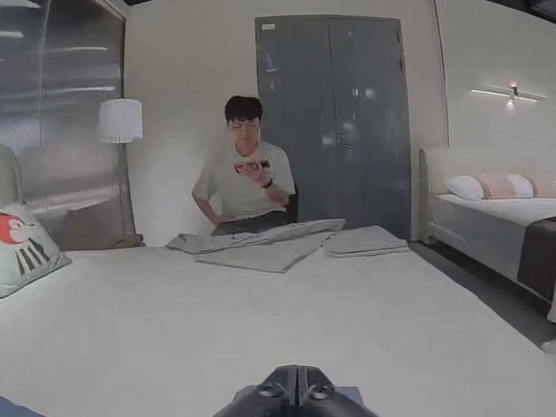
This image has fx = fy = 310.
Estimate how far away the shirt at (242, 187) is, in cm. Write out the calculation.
Physical size ≈ 43.5 cm
Edges: (232, 143), (250, 217)
Size in the image = √((250 − 232)² + (217 − 143)²) = 76 px
Depth = focal length × physical size ÷ size in the image = 310 × 43.5 ÷ 76 = 177.4 cm
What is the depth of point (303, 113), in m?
2.723
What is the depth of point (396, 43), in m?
2.594
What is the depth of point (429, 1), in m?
2.480
